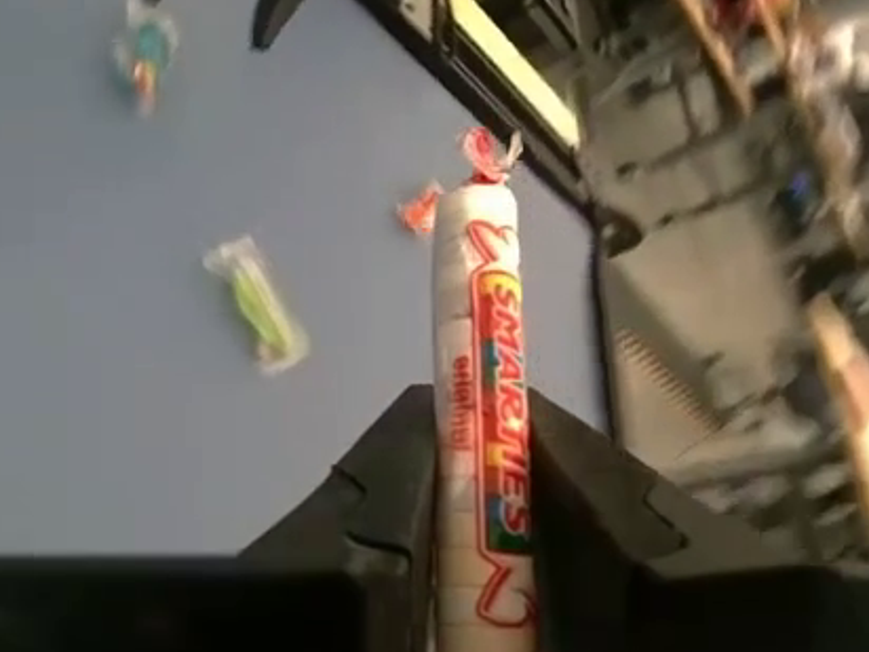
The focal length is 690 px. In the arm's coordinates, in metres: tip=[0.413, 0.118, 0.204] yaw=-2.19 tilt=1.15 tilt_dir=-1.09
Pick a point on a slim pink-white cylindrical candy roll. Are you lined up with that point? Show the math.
Slim pink-white cylindrical candy roll: pixel (486, 585)
Spot straight below the gripper: (5, 582)
Gap right in the picture ≈ -0.015 m (measured in the arm's xy plane; from this camera angle, the point appears right of the landing spot)
Gap up in the picture ≈ -0.030 m
Picture right, in the arm's axes = (cos(yaw), sin(yaw)) = (cos(-2.19), sin(-2.19)) = (-0.580, -0.814)
Picture up, in the arm's axes = (-sin(yaw), cos(yaw)) = (0.814, -0.580)
Move = gap right × picture right + gap up × picture up = -0.015 × (-0.580, -0.814) + (-0.030) × (0.814, -0.580) = (-0.016, 0.030) m
Target = tip + move = (0.413, 0.118) + (-0.016, 0.030) = (0.397, 0.148) m
Distance to move = √((-0.016)² + 0.030²) = 0.034 m
Lined up (within 0.02 m)? 0.034 ≥ 0.02, so no
